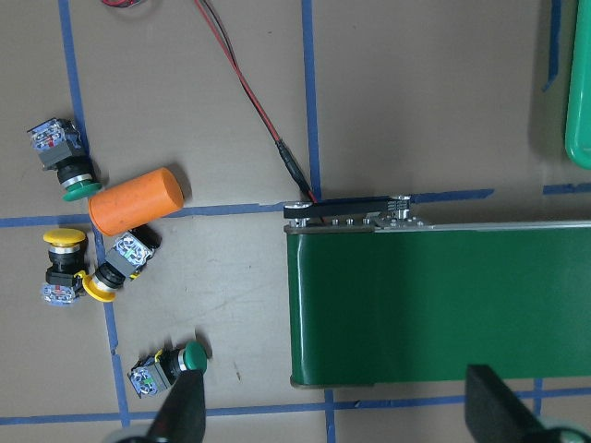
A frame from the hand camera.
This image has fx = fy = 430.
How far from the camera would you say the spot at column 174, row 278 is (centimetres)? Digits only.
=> 47.5
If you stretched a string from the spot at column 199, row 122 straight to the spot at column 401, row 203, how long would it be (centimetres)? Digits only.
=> 21.9
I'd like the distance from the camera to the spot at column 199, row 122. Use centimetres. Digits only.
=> 43.6
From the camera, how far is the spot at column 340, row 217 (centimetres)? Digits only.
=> 43.9
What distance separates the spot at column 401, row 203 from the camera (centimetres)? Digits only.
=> 41.6
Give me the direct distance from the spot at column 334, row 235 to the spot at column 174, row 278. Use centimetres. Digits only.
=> 20.0
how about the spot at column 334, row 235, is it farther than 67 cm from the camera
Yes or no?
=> no
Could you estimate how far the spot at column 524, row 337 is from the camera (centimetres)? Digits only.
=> 40.2
